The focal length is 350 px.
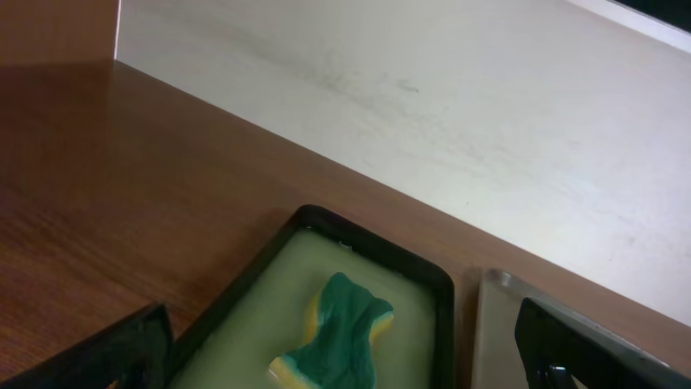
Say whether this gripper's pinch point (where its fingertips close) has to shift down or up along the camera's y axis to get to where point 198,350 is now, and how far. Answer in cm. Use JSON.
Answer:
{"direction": "down", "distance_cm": 7.6}

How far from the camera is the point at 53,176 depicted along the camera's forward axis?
34.3 centimetres

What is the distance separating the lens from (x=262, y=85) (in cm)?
63.3

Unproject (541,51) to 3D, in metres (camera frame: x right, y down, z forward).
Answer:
(0.288, -0.215, 0.519)

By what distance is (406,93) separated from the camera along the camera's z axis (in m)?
0.58

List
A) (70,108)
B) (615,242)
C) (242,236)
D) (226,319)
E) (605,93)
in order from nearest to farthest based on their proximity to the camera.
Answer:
1. (226,319)
2. (242,236)
3. (70,108)
4. (605,93)
5. (615,242)

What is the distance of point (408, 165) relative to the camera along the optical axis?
634 millimetres

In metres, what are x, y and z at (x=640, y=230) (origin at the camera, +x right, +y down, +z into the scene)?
(0.498, 0.061, 0.592)

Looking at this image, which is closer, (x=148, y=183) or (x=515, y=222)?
(x=148, y=183)

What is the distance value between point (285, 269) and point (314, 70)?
38.4 cm

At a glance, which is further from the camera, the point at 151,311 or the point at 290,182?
the point at 290,182

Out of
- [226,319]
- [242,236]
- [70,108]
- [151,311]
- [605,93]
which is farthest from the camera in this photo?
[605,93]

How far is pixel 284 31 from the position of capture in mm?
588

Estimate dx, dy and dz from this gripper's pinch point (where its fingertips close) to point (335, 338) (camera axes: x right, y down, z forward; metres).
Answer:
(-0.010, 0.080, 0.183)

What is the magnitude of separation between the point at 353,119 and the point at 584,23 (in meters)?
0.37

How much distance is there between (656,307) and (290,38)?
819 millimetres

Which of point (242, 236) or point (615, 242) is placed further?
point (615, 242)

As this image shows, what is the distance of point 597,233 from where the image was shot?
610mm

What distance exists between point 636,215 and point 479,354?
1.420 feet

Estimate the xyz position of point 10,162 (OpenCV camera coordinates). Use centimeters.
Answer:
(-32.9, -3.2, 33.7)

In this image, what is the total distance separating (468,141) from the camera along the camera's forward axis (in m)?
0.59

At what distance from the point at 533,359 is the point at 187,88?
0.72 meters

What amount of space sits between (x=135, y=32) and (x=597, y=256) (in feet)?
3.09

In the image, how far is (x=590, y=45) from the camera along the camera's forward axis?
0.50 meters

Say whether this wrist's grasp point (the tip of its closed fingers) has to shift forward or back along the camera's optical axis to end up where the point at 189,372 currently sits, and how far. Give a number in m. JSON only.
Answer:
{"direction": "forward", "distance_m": 0.137}

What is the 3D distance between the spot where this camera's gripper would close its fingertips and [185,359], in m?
0.19

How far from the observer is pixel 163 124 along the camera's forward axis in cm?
52.4
